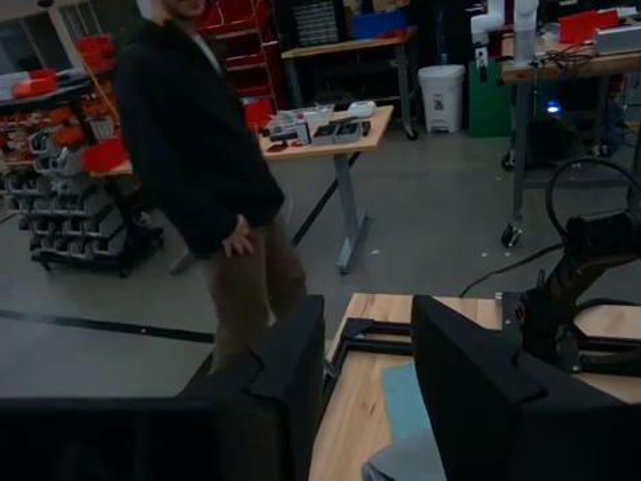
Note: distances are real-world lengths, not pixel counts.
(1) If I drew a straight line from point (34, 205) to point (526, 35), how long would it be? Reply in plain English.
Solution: The 3D distance between point (34, 205) and point (526, 35) comes to 3.38 m.
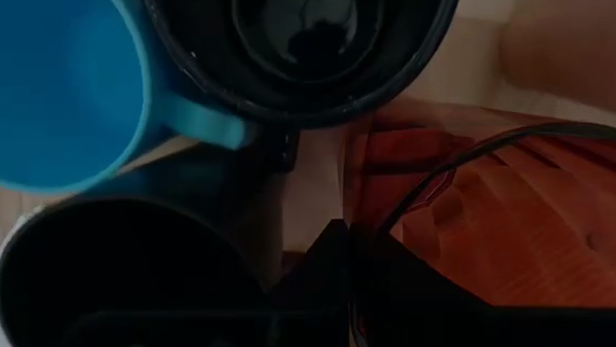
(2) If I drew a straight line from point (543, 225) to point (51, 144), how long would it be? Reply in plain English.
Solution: The 3D distance between point (543, 225) and point (51, 144) comes to 0.20 m.
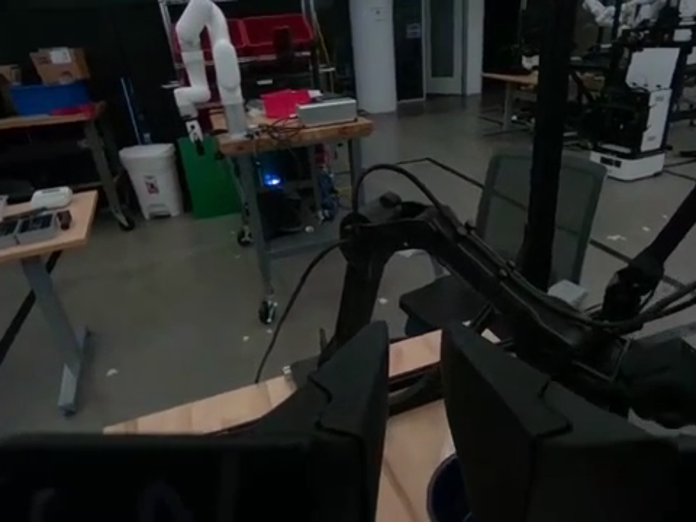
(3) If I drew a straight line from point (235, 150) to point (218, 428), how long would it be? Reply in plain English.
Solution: The 3D distance between point (235, 150) and point (218, 428) comes to 1.77 m.
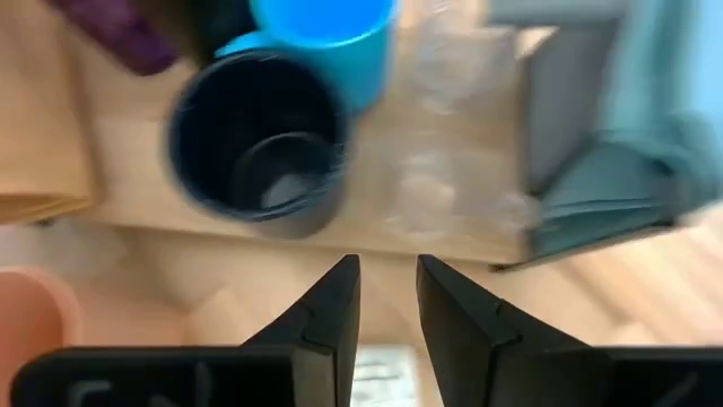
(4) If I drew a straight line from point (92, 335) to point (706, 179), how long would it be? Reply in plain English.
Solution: The 3D distance between point (92, 335) and point (706, 179) comes to 0.27 m.
